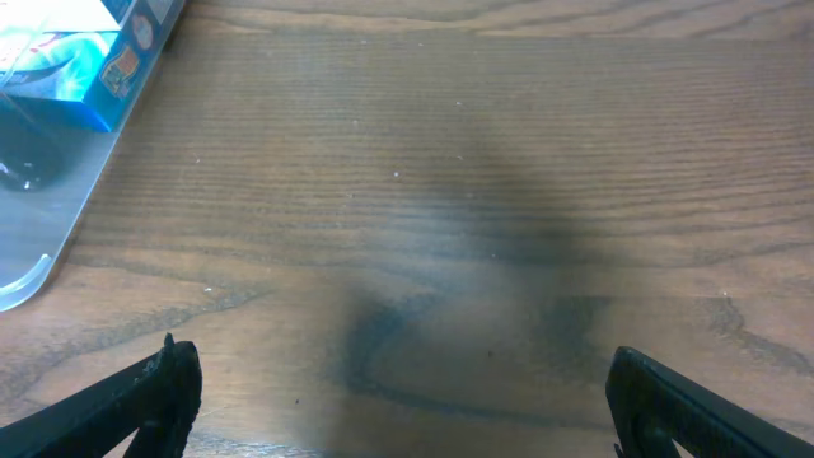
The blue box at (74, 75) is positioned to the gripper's left.
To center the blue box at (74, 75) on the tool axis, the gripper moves 0.172 meters left and 0.054 meters up.
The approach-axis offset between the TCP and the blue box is 0.153 meters.
